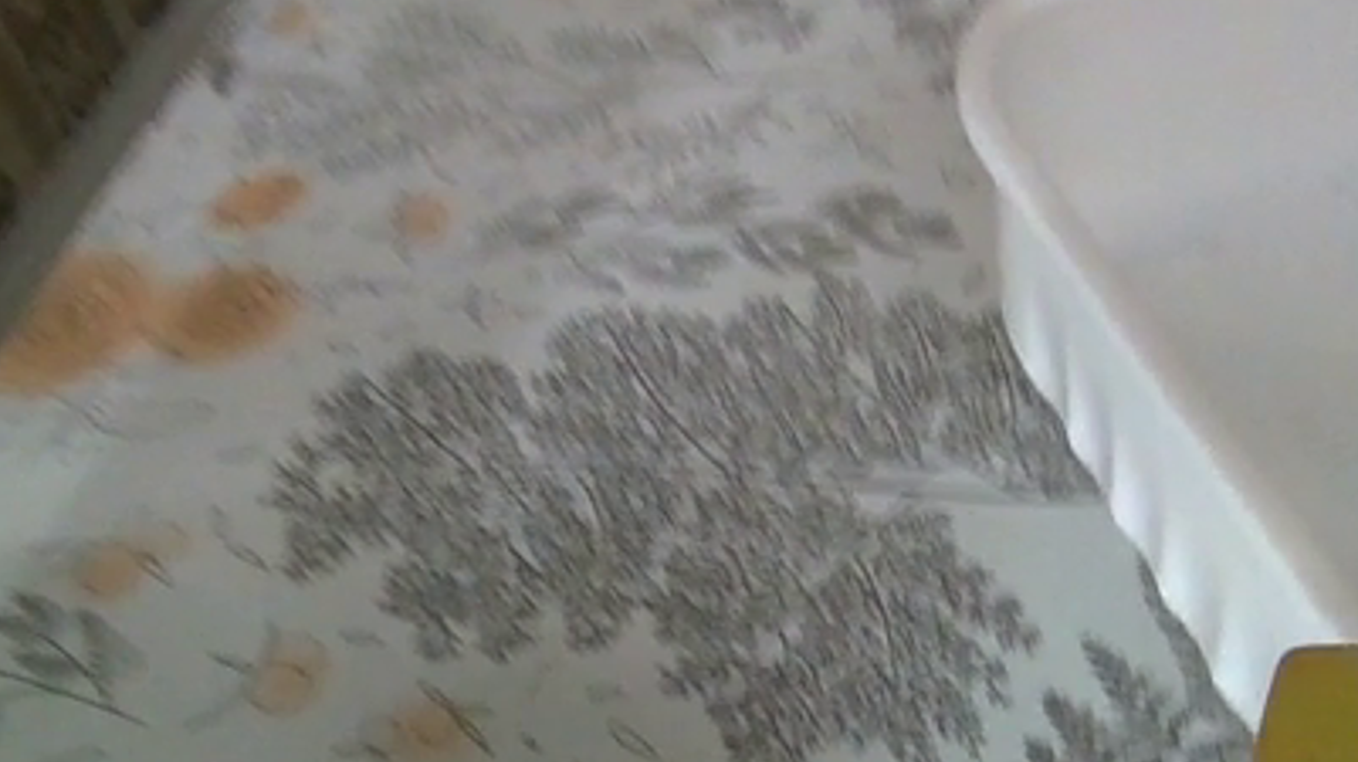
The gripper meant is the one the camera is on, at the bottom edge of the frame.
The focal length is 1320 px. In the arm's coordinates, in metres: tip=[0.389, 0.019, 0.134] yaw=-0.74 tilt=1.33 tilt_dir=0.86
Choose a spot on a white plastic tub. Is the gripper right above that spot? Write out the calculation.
White plastic tub: at (1312, 127)
Spot straight below the gripper: below the picture
Offset right in the picture: about 0.135 m
Offset up in the picture: about 0.167 m
Picture right, in the arm's axes = (cos(yaw), sin(yaw)) = (cos(-0.74), sin(-0.74)) = (0.738, -0.674)
Picture up, in the arm's axes = (-sin(yaw), cos(yaw)) = (0.674, 0.738)
Move = offset right * picture right + offset up * picture up = 0.135 * (0.738, -0.674) + 0.167 * (0.674, 0.738) = (0.212, 0.032) m
Target = tip + move = (0.389, 0.019) + (0.212, 0.032) = (0.601, 0.051) m
Distance to move = sqrt(0.212^2 + 0.032^2) = 0.214 m
Lined up (within 0.02 m)? 0.214 >= 0.02, so no
